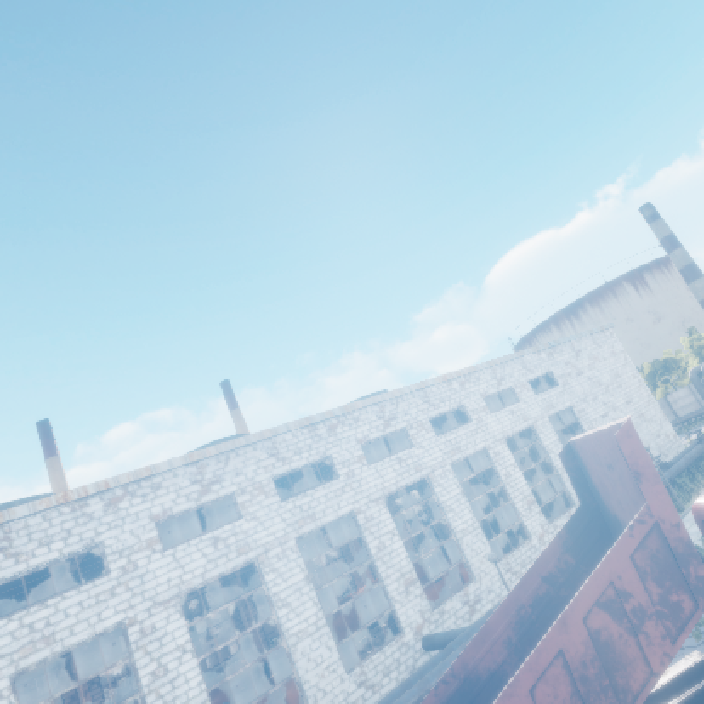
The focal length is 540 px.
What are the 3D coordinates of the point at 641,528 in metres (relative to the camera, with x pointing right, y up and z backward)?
(4.29, -2.60, -7.69)

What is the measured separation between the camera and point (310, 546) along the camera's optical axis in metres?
70.9

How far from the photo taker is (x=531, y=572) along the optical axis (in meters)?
10.4

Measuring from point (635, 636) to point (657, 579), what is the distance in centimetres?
84

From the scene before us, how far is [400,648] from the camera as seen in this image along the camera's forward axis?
72.8 feet

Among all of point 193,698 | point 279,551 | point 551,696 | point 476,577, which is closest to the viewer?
point 551,696

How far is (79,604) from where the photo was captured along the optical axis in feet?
60.5

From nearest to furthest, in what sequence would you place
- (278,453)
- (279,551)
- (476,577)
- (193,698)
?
(193,698)
(279,551)
(278,453)
(476,577)

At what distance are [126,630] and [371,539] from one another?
30.5 feet

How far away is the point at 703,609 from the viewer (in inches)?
289

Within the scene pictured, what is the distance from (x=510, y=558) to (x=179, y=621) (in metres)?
15.3

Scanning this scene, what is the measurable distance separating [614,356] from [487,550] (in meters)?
21.5

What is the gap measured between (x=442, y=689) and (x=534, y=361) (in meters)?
27.4

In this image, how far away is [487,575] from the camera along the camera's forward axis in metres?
25.6

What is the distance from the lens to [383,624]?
34.8m

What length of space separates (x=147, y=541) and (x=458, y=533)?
44.1 ft

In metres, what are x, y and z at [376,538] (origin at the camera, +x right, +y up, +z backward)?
(1.23, -7.91, -23.88)

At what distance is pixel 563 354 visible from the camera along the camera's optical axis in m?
36.7

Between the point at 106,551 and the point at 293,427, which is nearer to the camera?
the point at 106,551

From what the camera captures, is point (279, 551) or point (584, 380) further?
point (584, 380)

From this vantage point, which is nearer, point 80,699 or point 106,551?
point 106,551

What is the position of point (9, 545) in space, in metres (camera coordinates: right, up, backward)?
(-10.05, -5.72, -18.36)

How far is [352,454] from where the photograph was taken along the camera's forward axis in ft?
82.7
